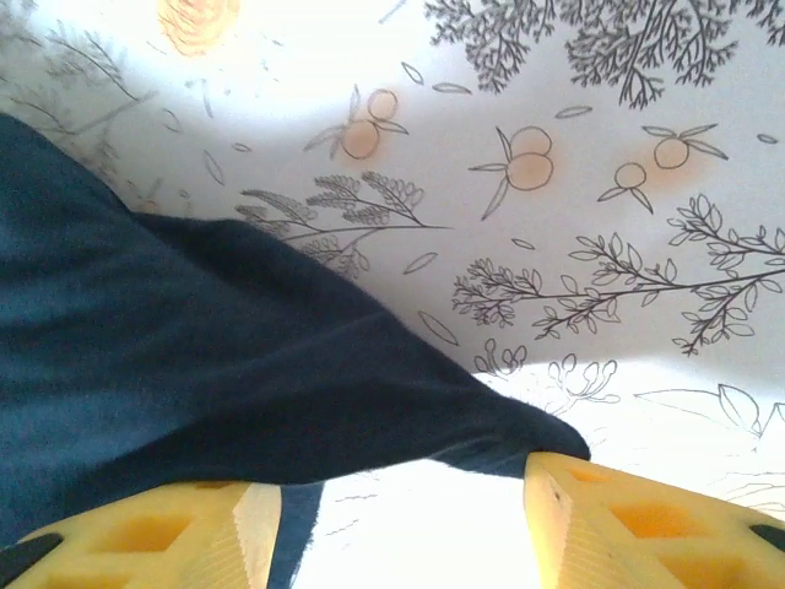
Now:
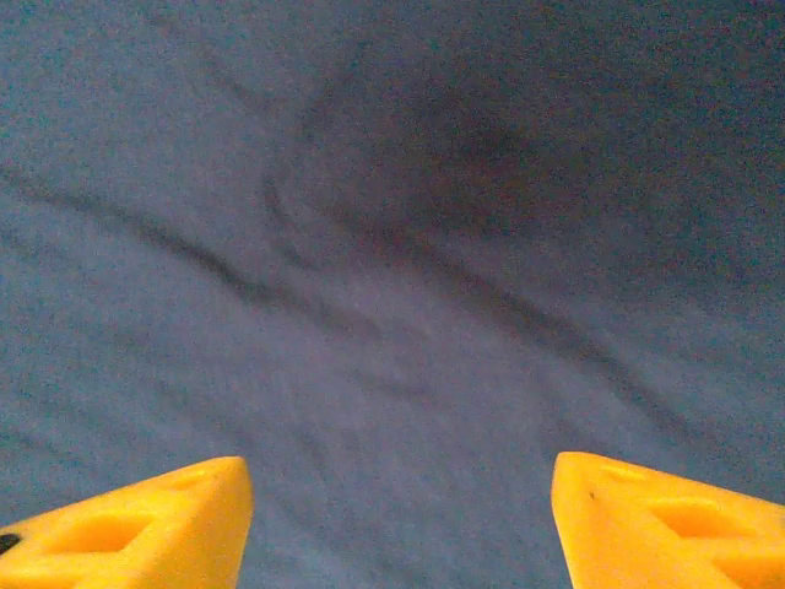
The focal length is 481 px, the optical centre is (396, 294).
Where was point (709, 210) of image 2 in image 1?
out of view
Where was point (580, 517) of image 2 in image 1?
on the gripper
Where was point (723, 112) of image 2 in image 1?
out of view
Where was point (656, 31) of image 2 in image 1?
out of view
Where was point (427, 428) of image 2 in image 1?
hidden
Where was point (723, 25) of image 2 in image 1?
out of view
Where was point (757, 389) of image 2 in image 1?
out of view
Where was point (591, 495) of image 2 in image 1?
on the gripper
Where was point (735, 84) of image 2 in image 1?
out of view
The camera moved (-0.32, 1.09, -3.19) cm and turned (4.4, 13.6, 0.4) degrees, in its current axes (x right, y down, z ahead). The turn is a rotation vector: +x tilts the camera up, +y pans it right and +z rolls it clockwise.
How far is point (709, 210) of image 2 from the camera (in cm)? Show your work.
In image 1: out of view, so can't triangulate
Depth by eye ≈ 13.8 cm
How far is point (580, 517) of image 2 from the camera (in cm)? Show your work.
In image 1: it moves with the camera, so can't triangulate
Depth by eye ≈ 8.1 cm
